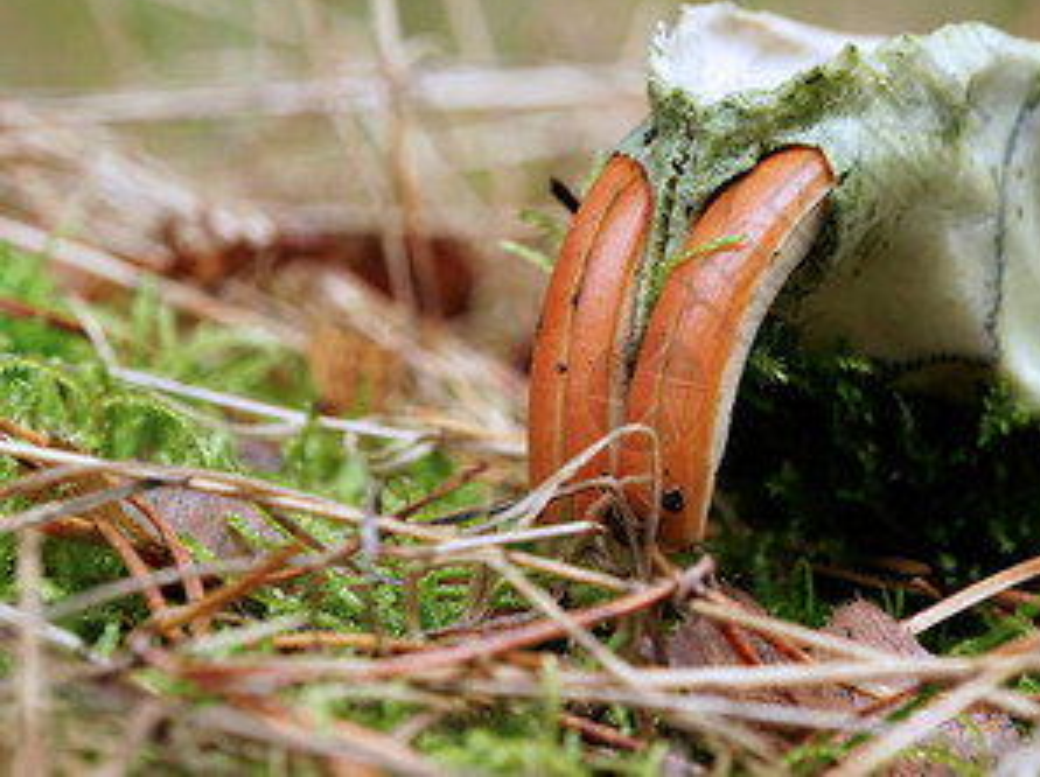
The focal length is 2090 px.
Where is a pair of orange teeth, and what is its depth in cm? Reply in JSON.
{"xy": [674, 334], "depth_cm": 16.1}
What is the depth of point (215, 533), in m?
0.17
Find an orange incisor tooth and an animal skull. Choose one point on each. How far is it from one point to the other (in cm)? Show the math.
Orange incisor tooth: pixel (716, 330), depth ≈ 16.1 cm
Animal skull: pixel (985, 264), depth ≈ 18.3 cm
Offset across the image ≈ 2.3 cm
Depth offset = 18.3 − 16.1 = 2.2 cm
Total distance = √(offset across the image² + depth offset²) = √(2.3² + 2.2²) = 3.2 cm
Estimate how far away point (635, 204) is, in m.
0.17
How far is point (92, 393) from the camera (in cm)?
19.5
